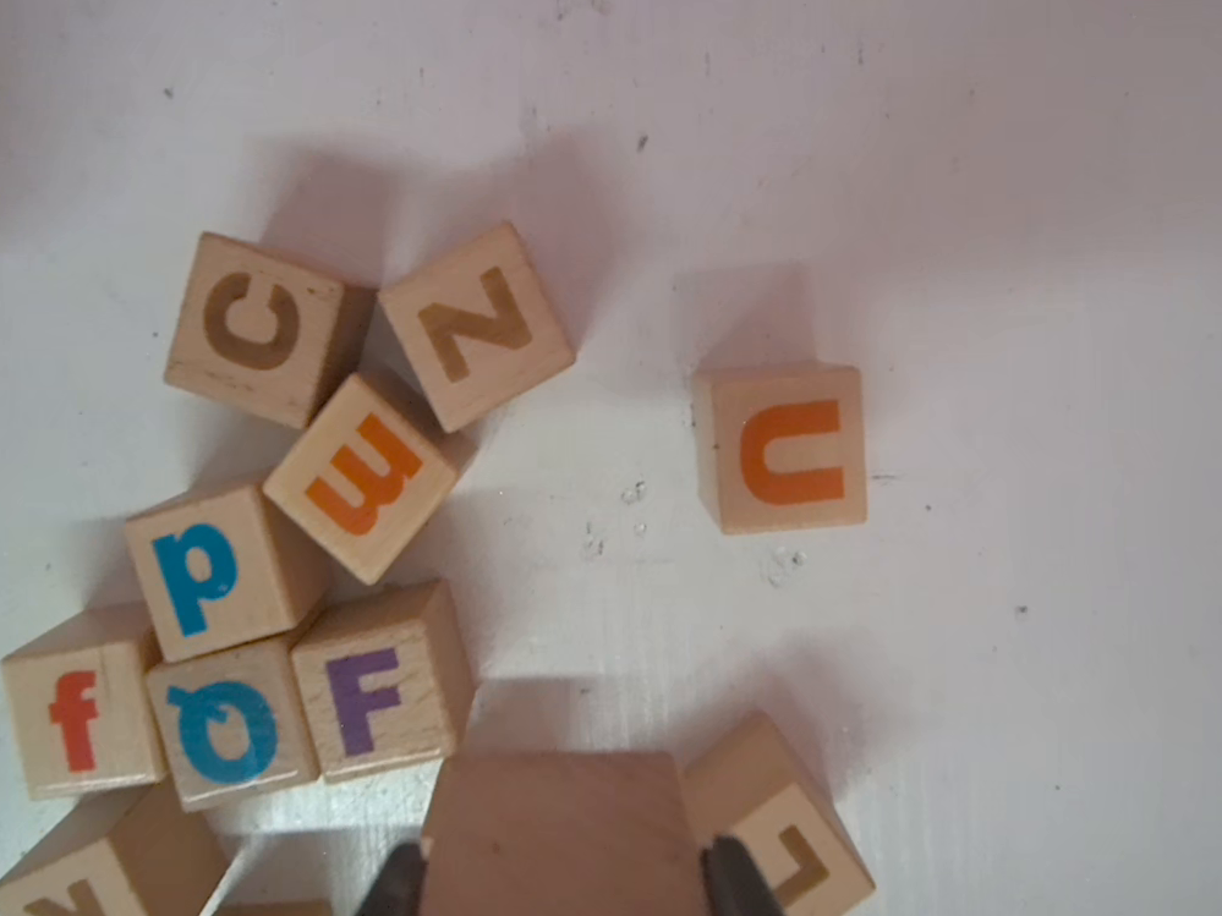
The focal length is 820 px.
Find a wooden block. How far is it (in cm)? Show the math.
Location: (277, 319)
Edges: (242, 410), (292, 258)
Span in the image = sqrt((292 - 242)^2 + (410 - 258)^2) = 160 px
Physical span: about 3.0 cm
Depth = focal length * physical span / span in the image = 820 * 3.0 / 160 = 15.4 cm
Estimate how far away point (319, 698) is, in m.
0.171
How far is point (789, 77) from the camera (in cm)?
18.6
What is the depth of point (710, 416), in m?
0.168
